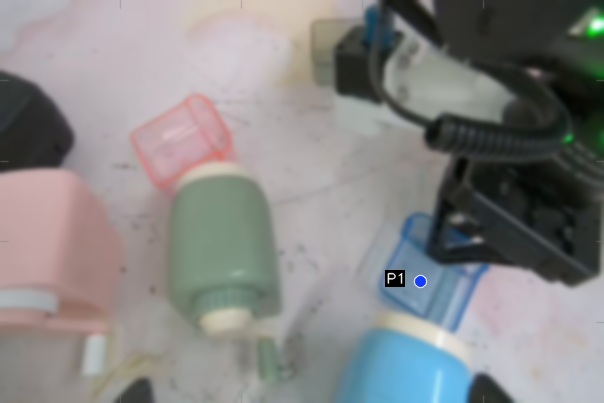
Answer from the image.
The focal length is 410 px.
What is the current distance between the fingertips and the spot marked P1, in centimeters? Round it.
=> about 19 cm
